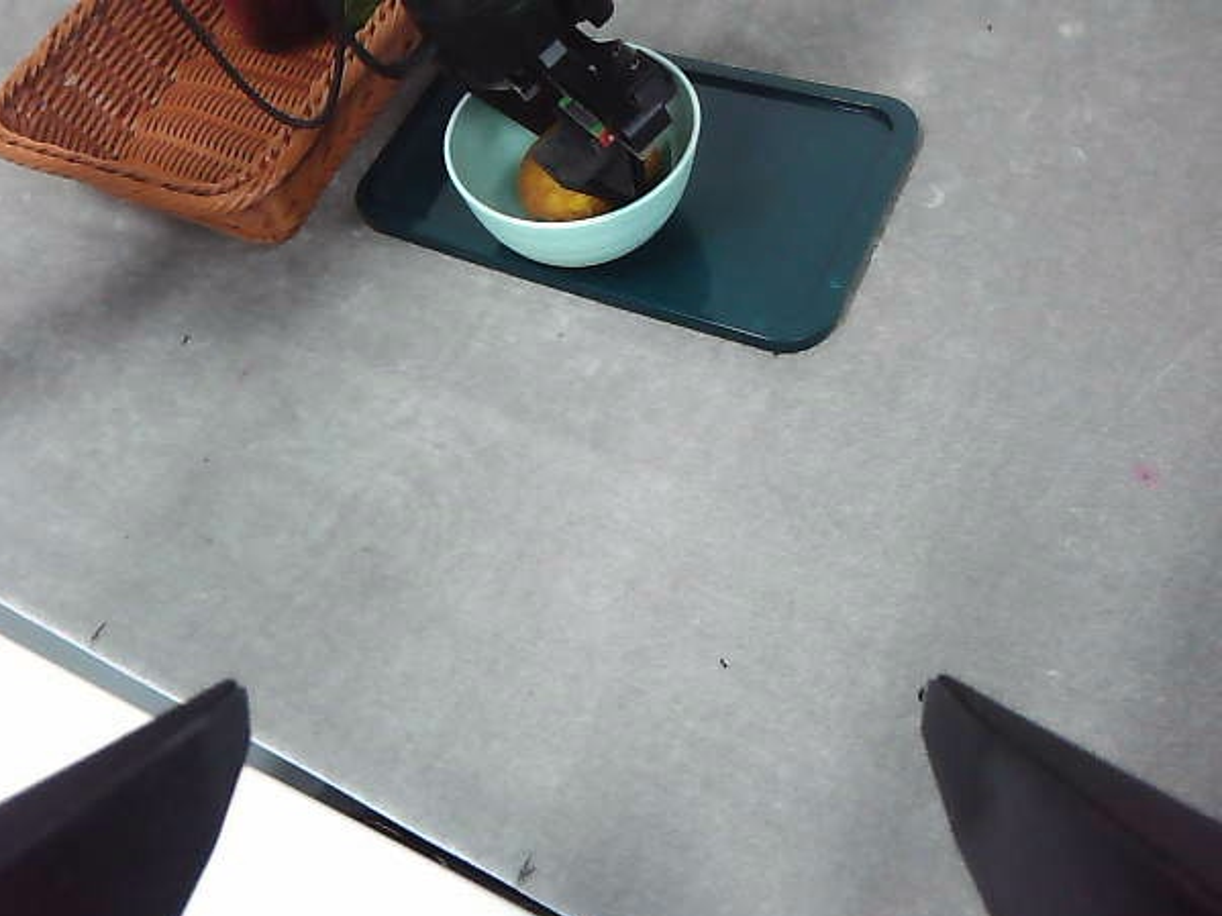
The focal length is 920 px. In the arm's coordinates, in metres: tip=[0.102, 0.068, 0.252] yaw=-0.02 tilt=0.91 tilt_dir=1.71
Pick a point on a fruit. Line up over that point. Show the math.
Fruit: pixel (553, 194)
Spot straight below the gripper: (714, 901)
Gap right in the image: about -0.054 m
Gap up in the image: about 0.301 m
Image right, in the arm's axes = (cos(yaw), sin(yaw)) = (cos(-0.02), sin(-0.02)) = (1.000, -0.020)
Image up, in the arm's axes = (-sin(yaw), cos(yaw)) = (0.020, 1.000)
Move = gap right * image right + gap up * image up = -0.054 * (1.000, -0.020) + 0.301 * (0.020, 1.000) = (-0.048, 0.302) m
New position = tip + move = (0.102, 0.068) + (-0.048, 0.302) = (0.054, 0.370) m
Length of the move = sqrt((-0.048)^2 + 0.302^2) = 0.306 m
Lined up already (within 0.02 m)? 0.306 >= 0.02, so no
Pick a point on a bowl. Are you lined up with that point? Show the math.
Bowl: pixel (480, 194)
Spot straight below the gripper: (714, 901)
Gap right in the image: about -0.088 m
Gap up in the image: about 0.301 m
Image right, in the arm's axes = (cos(yaw), sin(yaw)) = (cos(-0.02), sin(-0.02)) = (1.000, -0.020)
Image up, in the arm's axes = (-sin(yaw), cos(yaw)) = (0.020, 1.000)
Move = gap right * image right + gap up * image up = -0.088 * (1.000, -0.020) + 0.301 * (0.020, 1.000) = (-0.082, 0.303) m
New position = tip + move = (0.102, 0.068) + (-0.082, 0.303) = (0.020, 0.371) m
Length of the move = sqrt((-0.082)^2 + 0.303^2) = 0.314 m
Lined up (within 0.02 m)? 0.314 >= 0.02, so no
